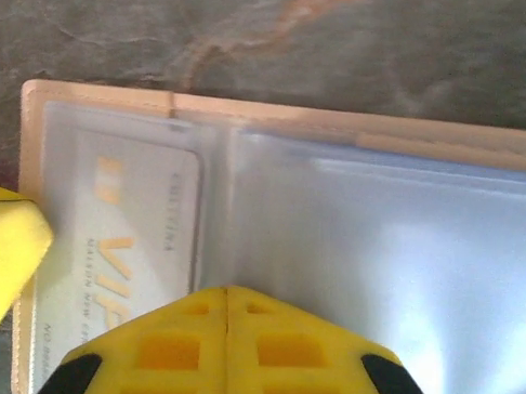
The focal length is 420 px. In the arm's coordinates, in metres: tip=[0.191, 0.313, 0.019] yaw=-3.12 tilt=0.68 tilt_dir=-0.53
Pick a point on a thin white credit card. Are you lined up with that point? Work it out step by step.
Thin white credit card: at (119, 195)
Where the gripper would land, going straight down: (232, 308)
Offset right in the image ≈ -0.033 m
Offset up in the image ≈ 0.022 m
Image right, in the arm's axes = (cos(yaw), sin(yaw)) = (cos(-3.12), sin(-3.12)) = (-1.000, -0.022)
Image up, in the arm's axes = (-sin(yaw), cos(yaw)) = (0.022, -1.000)
Move = offset right × image right + offset up × image up = -0.033 × (-1.000, -0.022) + 0.022 × (0.022, -1.000) = (0.033, -0.021) m
New position = tip + move = (0.191, 0.313) + (0.033, -0.021) = (0.224, 0.292) m
Distance to move = √(0.033² + (-0.021)²) = 0.039 m
Lined up (within 0.02 m)? 0.039 ≥ 0.02, so no
